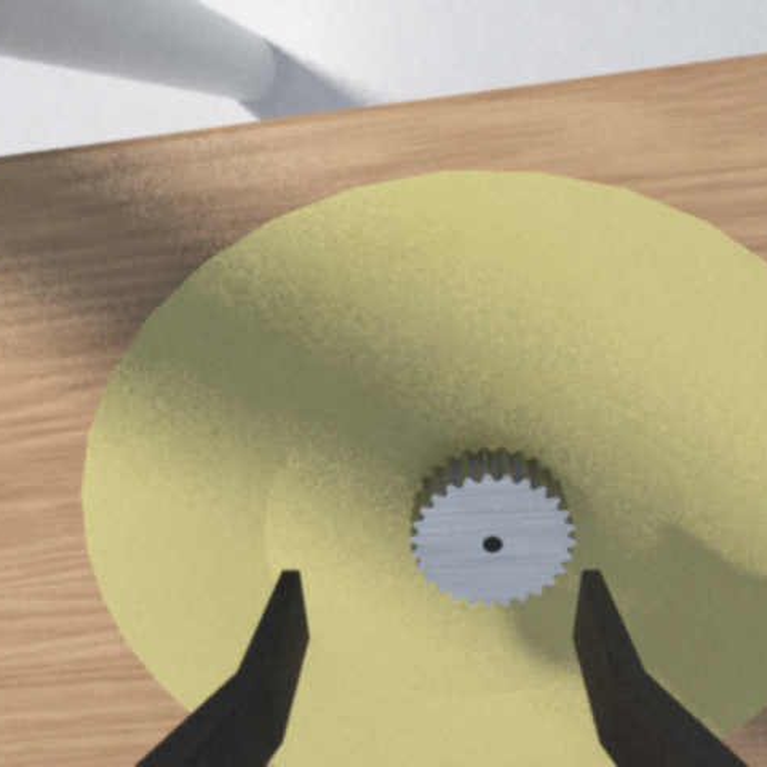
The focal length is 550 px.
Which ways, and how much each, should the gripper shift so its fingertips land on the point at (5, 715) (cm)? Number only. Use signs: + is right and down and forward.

[-20, 13, 6]

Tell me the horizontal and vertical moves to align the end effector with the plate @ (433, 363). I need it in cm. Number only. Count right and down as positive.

[0, -4]

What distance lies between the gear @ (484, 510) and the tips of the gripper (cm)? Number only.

4

